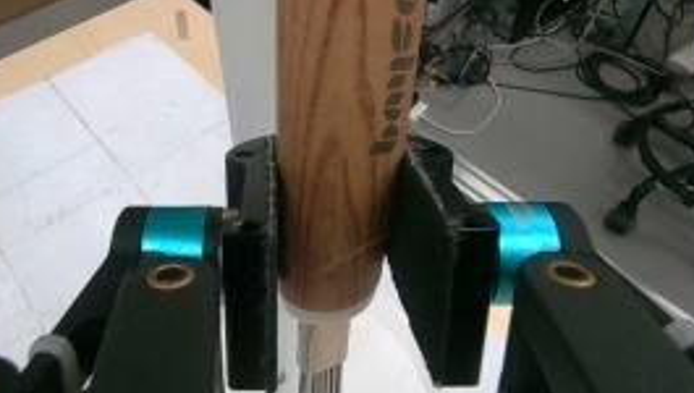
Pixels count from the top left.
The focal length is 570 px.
Query: Need depth of the point at column 9, row 334 from the camera. No need to be exact.
Result: Approx. 408 mm
Query: How far does the handle at pixel column 344, row 72 lie from the point of view of this shot? No need to be exact.
Result: Approx. 83 mm
Query: Which of the point at column 632, row 210 and the point at column 535, row 242 is at the greater distance from the camera?
Result: The point at column 632, row 210
Query: Guess how far the point at column 100, row 205 is from the lens. No need to be exact.
Result: Approx. 487 mm
Query: Depth of the point at column 150, row 56 from the viewer? No need to be exact.
Result: Approx. 617 mm
Query: How far does the camera sit from the point at column 525, row 171? No need to be exact.
Result: Approx. 1404 mm
